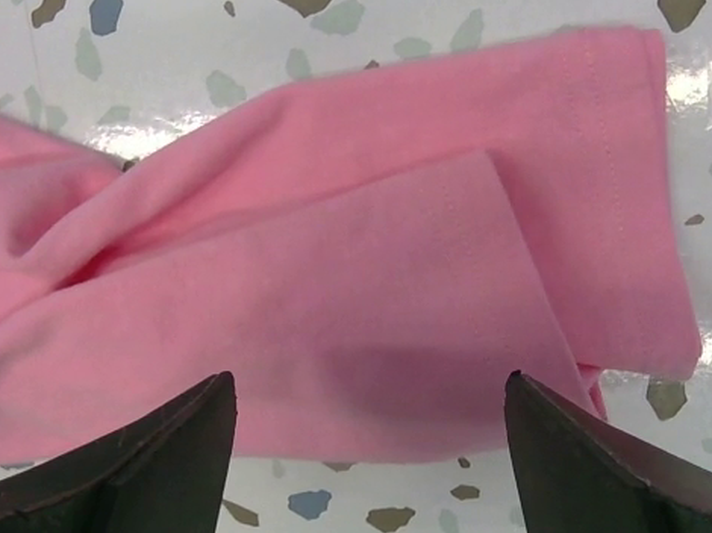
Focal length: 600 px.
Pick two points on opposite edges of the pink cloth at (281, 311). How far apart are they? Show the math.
True size ~ 12.0 cm
Opposite edges: (268, 93), (291, 455)
Apparent size = sqrt((291 - 268)**2 + (455 - 93)**2) = 363 px
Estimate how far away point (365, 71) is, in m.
0.186
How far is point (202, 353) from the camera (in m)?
0.186
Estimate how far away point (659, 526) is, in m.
0.070
